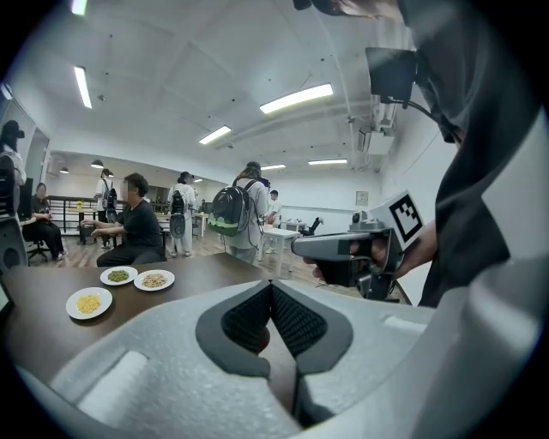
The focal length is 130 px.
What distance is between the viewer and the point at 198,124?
3.187 meters

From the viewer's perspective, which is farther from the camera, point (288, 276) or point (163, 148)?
point (163, 148)

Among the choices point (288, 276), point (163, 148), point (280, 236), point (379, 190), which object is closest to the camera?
point (280, 236)

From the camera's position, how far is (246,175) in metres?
1.257

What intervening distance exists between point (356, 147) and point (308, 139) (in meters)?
1.535

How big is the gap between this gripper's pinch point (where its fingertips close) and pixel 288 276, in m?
2.504

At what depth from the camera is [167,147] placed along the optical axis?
3255 millimetres

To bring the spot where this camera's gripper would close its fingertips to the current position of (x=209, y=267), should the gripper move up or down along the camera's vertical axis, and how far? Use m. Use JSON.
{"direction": "down", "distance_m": 0.199}

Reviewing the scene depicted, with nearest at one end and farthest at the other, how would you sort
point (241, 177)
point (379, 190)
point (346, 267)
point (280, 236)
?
point (346, 267) → point (241, 177) → point (280, 236) → point (379, 190)

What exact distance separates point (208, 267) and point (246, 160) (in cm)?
579.6

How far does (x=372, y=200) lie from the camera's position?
4.325 metres

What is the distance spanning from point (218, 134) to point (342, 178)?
477.4 cm

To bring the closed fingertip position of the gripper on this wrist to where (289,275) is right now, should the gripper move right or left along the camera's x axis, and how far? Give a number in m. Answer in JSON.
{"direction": "right", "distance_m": 0.333}

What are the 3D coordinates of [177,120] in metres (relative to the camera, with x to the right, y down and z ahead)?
(-2.831, -2.920, 2.847)

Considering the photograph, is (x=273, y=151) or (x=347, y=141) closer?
(x=347, y=141)

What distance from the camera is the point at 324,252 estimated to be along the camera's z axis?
153 millimetres

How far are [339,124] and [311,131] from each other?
0.809 meters

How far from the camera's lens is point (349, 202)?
471.1 cm

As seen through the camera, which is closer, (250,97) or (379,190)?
(250,97)

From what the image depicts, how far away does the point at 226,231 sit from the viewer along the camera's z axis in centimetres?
97.3

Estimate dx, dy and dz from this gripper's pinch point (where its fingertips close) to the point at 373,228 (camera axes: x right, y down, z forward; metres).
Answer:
(0.127, -0.038, 0.037)

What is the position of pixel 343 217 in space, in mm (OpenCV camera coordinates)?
(2844, 13, 4772)

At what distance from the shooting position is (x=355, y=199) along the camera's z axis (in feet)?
15.150

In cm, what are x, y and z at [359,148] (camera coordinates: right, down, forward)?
(226.2, -176.3, 273.9)

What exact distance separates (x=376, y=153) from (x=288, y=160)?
11.071 feet

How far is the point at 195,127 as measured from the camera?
3.284 m

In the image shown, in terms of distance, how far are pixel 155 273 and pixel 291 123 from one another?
4.004 m
